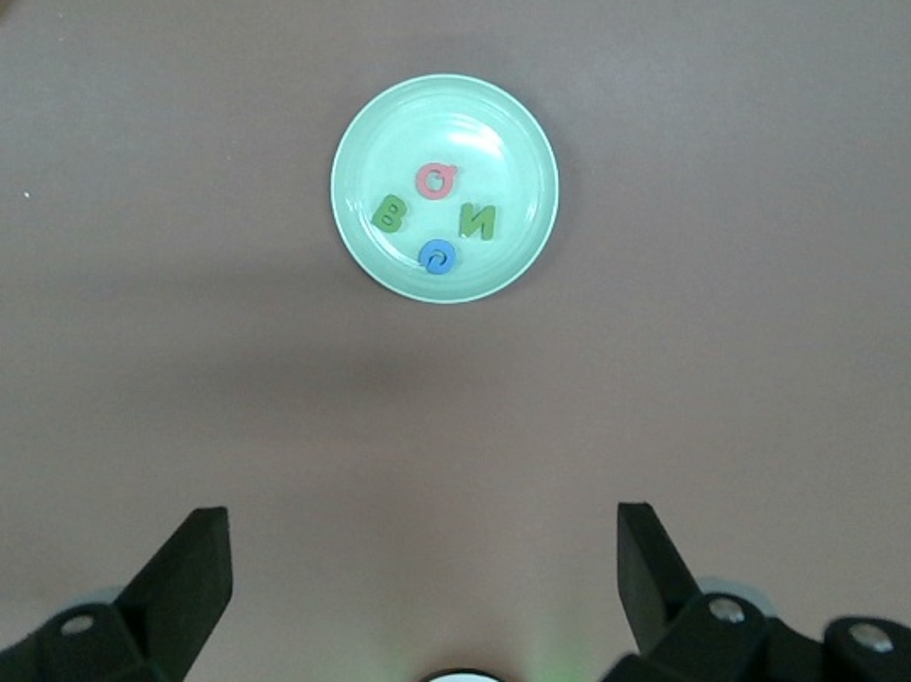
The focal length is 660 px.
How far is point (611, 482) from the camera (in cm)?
64.1
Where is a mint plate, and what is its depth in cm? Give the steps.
Position in the image: (365, 122)
Edge pixels: (331, 190), (558, 190)
Apparent size = 558 - 331 = 227 px
Actual size: about 19.8 cm
Distance = focal length * actual size / apparent size = 660 * 19.8 / 227 = 57.6 cm
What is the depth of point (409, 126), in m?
0.580
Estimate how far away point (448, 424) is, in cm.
63.4
